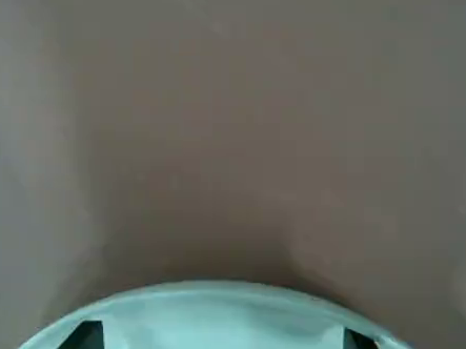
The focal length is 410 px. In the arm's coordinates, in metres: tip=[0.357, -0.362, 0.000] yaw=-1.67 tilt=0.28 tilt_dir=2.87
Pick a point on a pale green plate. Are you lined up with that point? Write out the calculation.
Pale green plate: at (220, 332)
Going straight down, the gripper lands at: (226, 328)
Error right in the picture ≈ -0.001 m
Error up in the picture ≈ 0.002 m
Picture right, in the arm's axes = (cos(yaw), sin(yaw)) = (cos(-1.67), sin(-1.67)) = (-0.099, -0.995)
Picture up, in the arm's axes = (-sin(yaw), cos(yaw)) = (0.995, -0.099)
Move = error right × picture right + error up × picture up = -0.001 × (-0.099, -0.995) + 0.002 × (0.995, -0.099) = (0.002, 0.001) m
New position = tip + move = (0.357, -0.362) + (0.002, 0.001) = (0.359, -0.361) m
Distance to move = √(0.002² + 0.001²) = 0.002 m
Lined up (within 0.02 m)? 0.002 < 0.02, so yes
